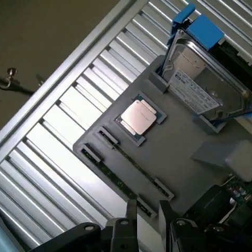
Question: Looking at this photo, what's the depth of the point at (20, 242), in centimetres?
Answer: 31.7

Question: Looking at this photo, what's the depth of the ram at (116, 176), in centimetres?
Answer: 31.3

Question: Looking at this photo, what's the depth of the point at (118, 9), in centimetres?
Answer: 33.8

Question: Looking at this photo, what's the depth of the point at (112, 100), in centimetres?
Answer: 33.0

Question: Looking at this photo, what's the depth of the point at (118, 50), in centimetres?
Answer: 33.6

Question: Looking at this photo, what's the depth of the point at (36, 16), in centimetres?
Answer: 122.5

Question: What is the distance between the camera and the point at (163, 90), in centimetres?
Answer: 30.4

